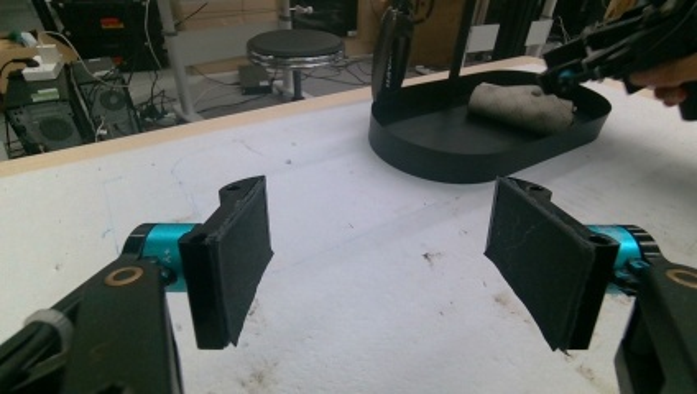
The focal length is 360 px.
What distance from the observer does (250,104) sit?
1.994 meters

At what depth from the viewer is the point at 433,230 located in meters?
0.260

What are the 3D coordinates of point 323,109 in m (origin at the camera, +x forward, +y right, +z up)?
(0.428, -0.031, 0.106)

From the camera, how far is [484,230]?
0.262m

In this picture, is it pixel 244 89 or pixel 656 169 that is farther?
pixel 244 89

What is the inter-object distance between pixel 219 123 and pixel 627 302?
0.381 metres

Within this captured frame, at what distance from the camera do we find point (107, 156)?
0.325 m

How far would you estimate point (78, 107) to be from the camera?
1235mm

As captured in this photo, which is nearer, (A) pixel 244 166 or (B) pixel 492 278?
(B) pixel 492 278

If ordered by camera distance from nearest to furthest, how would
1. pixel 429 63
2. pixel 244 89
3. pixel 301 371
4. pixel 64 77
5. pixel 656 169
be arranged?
1. pixel 301 371
2. pixel 656 169
3. pixel 64 77
4. pixel 244 89
5. pixel 429 63

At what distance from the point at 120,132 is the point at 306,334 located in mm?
1555

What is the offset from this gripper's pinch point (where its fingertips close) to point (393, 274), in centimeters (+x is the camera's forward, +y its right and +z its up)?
(11.1, 1.9, -4.2)

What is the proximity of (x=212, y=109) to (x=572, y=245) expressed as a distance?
81.05 inches

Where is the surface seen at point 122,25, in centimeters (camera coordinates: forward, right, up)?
(210.3, -134.5, 102.2)

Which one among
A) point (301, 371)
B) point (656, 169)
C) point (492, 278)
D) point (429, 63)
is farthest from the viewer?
point (429, 63)

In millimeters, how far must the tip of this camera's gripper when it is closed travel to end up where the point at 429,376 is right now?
105

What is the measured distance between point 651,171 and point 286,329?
36.9 cm

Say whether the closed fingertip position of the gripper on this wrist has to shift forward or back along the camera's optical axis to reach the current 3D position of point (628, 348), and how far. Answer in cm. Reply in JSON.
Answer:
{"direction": "back", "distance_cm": 4.2}

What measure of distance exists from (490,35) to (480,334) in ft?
7.523

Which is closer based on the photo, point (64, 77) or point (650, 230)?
point (650, 230)

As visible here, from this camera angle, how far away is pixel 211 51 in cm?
162.4

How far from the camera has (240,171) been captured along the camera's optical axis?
1.028ft

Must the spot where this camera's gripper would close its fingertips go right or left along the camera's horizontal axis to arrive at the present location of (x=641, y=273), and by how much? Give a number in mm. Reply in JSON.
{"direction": "right", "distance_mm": 48}

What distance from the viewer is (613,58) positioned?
12.31 inches

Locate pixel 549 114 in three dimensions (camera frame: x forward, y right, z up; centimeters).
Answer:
(37.4, 21.2, 8.8)

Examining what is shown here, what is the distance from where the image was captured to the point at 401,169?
321mm

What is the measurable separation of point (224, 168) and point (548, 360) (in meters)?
0.275
